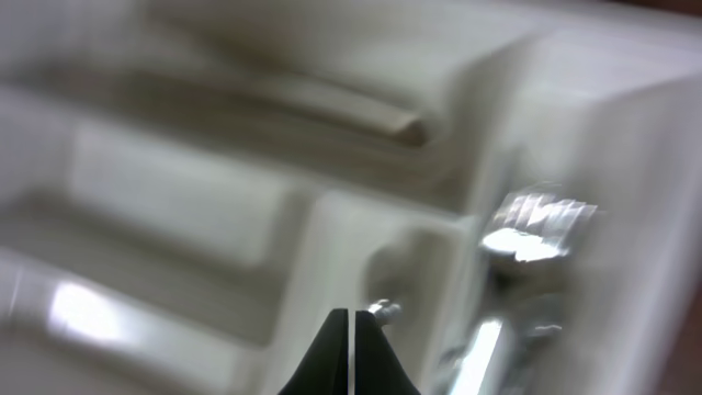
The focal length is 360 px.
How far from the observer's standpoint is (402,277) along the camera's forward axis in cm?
22.8

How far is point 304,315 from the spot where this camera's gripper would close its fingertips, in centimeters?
14.1

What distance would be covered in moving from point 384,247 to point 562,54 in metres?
0.143

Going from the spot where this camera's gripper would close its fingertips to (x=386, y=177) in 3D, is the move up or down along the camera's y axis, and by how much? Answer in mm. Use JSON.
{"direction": "up", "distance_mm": 46}

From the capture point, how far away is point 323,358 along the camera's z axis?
0.067 meters

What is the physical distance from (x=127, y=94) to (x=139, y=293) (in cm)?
14.6

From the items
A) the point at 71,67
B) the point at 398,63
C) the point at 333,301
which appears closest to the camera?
the point at 398,63

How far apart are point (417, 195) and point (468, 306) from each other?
8.0cm

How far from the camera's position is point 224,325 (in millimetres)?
212

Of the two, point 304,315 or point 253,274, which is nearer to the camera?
point 304,315

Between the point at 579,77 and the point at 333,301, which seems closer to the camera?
the point at 579,77

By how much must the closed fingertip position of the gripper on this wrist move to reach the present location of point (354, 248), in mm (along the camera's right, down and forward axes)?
(5, 0, 140)

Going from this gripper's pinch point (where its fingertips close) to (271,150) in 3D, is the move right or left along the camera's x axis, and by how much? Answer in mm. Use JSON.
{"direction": "left", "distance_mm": 50}

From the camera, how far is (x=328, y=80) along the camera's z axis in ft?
0.758

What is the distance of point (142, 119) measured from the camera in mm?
261

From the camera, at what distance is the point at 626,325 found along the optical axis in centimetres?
16.4

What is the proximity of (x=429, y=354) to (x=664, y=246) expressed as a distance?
0.449 ft

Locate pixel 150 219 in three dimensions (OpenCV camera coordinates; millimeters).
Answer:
(-146, 18, 262)

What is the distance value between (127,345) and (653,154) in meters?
0.357

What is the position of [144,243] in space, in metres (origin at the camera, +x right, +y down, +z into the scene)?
(-0.151, 0.035, 0.263)

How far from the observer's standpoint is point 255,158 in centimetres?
20.9

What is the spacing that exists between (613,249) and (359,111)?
160 millimetres

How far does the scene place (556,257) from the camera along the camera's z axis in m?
0.205

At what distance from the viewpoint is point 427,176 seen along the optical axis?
0.715 feet

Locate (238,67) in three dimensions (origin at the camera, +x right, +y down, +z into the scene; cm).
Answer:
(-7.6, -8.9, 24.5)

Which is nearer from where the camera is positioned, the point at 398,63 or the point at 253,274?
the point at 398,63

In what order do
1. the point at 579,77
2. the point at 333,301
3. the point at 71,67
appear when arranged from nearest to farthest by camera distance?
the point at 579,77 < the point at 333,301 < the point at 71,67
